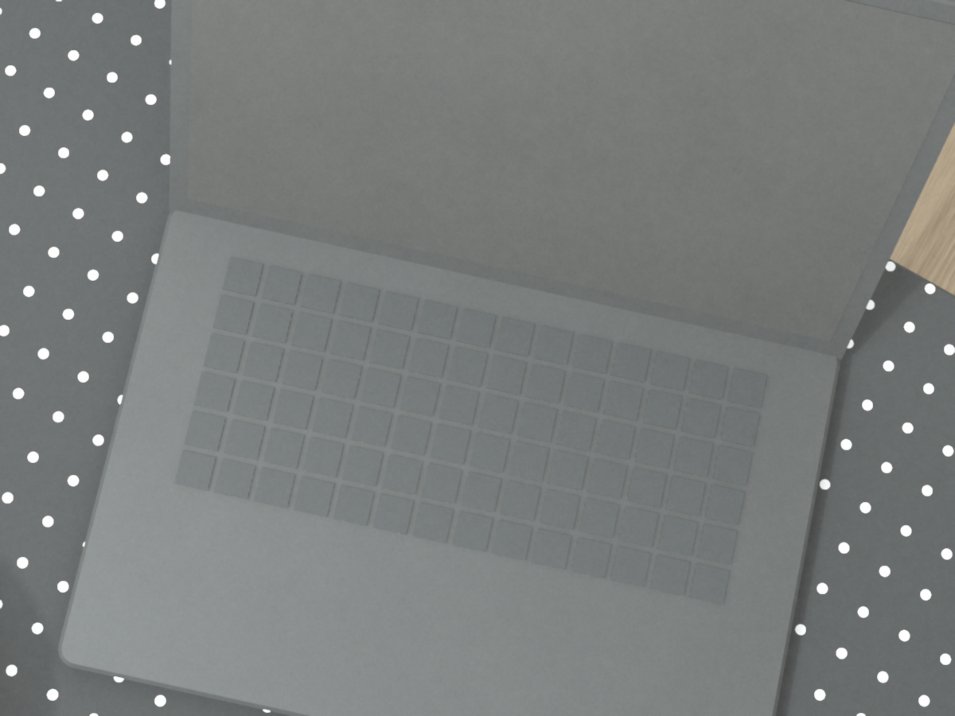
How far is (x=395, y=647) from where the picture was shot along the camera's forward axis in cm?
75.6

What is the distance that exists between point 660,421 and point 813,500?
82 millimetres

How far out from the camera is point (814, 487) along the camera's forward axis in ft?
2.544

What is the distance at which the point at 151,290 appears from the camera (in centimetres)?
77.8

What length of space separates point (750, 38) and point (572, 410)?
20.3cm

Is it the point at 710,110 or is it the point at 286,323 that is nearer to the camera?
the point at 710,110

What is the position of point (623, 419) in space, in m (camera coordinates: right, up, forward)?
(0.070, -0.029, 0.777)

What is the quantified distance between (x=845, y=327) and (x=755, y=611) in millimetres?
140

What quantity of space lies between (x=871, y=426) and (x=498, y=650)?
212mm

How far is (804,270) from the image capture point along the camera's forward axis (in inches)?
29.44

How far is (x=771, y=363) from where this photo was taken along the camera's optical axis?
2.571 feet

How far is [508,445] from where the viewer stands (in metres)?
0.773

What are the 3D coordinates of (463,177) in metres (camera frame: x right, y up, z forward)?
(-0.006, 0.082, 0.739)

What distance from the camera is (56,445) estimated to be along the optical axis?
2.547ft

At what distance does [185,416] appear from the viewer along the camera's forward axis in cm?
76.9

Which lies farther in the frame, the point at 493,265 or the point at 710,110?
the point at 493,265

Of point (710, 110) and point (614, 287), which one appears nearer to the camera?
point (710, 110)
